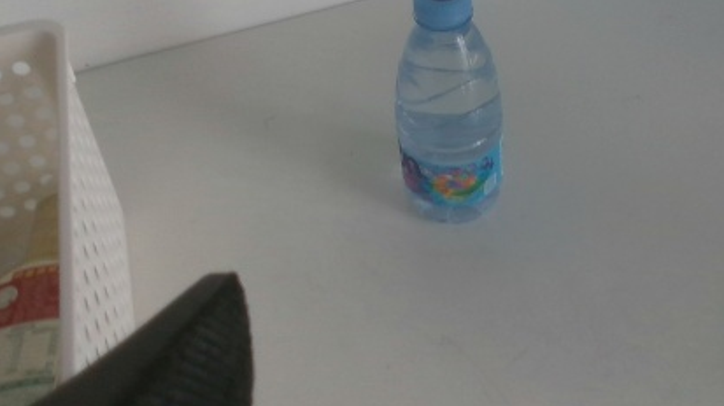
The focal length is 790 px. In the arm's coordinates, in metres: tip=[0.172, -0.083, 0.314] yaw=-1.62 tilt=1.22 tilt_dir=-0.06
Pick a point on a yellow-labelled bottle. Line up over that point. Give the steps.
Yellow-labelled bottle: pixel (27, 328)
Where the gripper would land: below the picture
Offset right in the picture ≈ -0.204 m
Offset up in the picture ≈ 0.142 m
Picture right, in the arm's axes = (cos(yaw), sin(yaw)) = (cos(-1.62), sin(-1.62)) = (-0.049, -0.999)
Picture up, in the arm's axes = (-sin(yaw), cos(yaw)) = (0.999, -0.049)
Move = offset right * picture right + offset up * picture up = -0.204 * (-0.049, -0.999) + 0.142 * (0.999, -0.049) = (0.152, 0.197) m
New position = tip + move = (0.172, -0.083) + (0.152, 0.197) = (0.324, 0.114) m
Length of the move = sqrt(0.152^2 + 0.197^2) = 0.249 m
Already lined up (within 0.02 m)? 0.249 >= 0.02, so no
